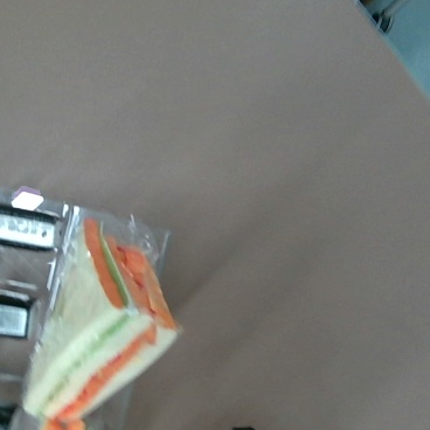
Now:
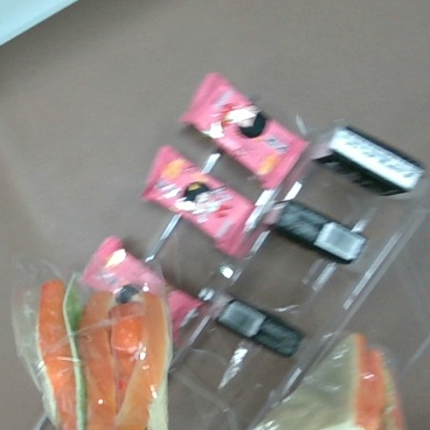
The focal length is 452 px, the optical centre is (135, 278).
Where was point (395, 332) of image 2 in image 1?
[163, 353]
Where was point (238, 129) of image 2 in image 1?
out of view
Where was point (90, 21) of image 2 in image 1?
out of view
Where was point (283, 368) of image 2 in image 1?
hidden
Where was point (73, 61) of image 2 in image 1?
out of view
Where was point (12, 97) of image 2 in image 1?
out of view
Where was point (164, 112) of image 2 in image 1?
out of view
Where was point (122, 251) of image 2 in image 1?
out of view
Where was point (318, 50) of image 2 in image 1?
out of view
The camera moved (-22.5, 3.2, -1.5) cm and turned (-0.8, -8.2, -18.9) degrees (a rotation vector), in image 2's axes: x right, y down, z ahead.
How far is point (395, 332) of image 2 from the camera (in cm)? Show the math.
Same point in image 1: (163, 353)
Lens distortion: small
With the camera's turn undone = (163, 353) rotated by (0.8, 8.2, 18.9) degrees = (202, 363)
Parallax in x = 202 − 395 = -193 px
Pixels from centre = 202 − 135 = 67 px
Depth = (focal length × move right − pixels from centre × move ahead) / parallax = (452 × (-22.5) − 67 × (-1.5)) / (-193) = (-10170 − (-100.5)) / (-193) = -10069.5 / (-193) = 52.2 cm
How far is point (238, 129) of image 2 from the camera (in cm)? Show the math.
Same point in image 1: out of view, so can't triangulate
Depth ≈ 44.3 cm
